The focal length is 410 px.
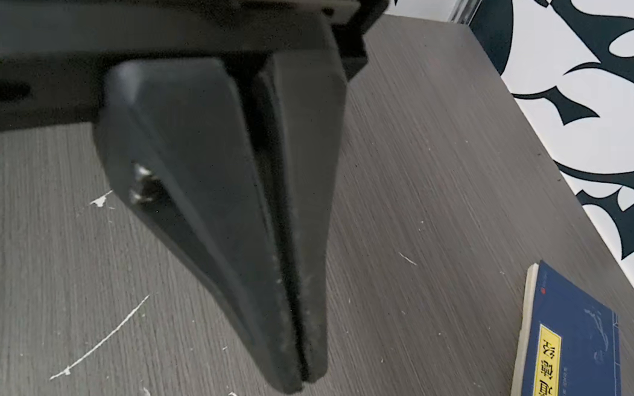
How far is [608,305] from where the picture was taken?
1.495 ft

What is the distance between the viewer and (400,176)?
0.500 meters

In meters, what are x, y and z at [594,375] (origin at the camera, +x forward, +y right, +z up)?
(0.377, 0.301, -0.181)

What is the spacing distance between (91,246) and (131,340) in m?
0.085

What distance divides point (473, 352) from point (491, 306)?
0.062 m

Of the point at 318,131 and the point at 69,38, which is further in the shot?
the point at 318,131

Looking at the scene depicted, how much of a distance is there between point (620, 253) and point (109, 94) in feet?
2.200

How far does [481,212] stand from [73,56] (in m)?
0.490

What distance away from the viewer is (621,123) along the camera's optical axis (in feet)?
1.745

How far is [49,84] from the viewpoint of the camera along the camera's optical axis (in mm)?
87

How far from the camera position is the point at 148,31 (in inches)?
3.49

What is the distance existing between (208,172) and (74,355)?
0.970 feet

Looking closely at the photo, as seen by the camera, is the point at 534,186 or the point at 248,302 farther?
the point at 534,186

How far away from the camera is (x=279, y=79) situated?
9.9 centimetres

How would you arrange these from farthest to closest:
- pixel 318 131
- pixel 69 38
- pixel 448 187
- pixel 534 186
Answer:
pixel 534 186
pixel 448 187
pixel 318 131
pixel 69 38

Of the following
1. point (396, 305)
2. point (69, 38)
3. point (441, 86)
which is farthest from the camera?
point (441, 86)

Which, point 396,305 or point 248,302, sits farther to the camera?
point 396,305

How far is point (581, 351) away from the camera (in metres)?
0.390

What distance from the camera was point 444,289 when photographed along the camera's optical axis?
0.417 m

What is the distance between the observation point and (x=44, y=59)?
80 mm

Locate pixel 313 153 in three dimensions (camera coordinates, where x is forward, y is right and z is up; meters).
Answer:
(0.103, 0.000, 0.010)

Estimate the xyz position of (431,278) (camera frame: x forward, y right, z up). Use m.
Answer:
(0.422, 0.126, -0.083)

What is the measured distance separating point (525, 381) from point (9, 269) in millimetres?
446
